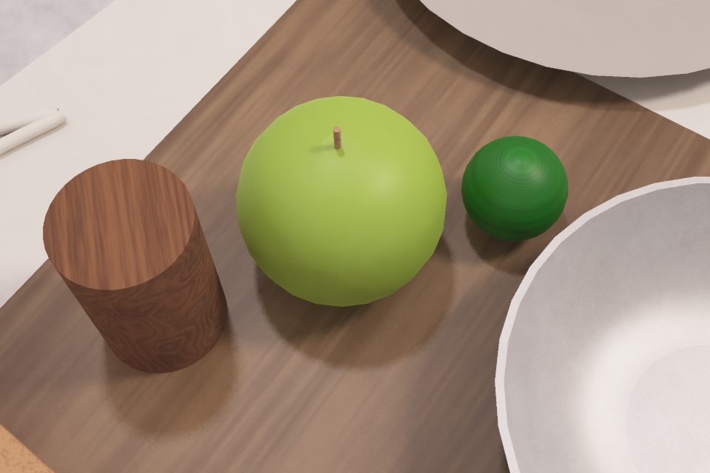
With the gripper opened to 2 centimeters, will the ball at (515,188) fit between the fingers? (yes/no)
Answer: No
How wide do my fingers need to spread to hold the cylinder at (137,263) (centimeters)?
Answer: Around 5.0 centimeters across.
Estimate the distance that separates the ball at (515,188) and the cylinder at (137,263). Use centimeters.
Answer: Somewhere around 14.5 centimeters.
